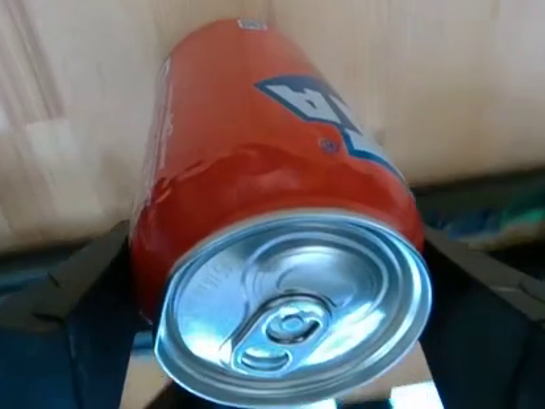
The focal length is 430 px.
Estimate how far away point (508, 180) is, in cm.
21.0
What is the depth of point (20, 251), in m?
0.22
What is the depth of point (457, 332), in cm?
7.7
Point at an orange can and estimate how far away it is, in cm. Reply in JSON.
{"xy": [277, 238], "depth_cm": 7.0}
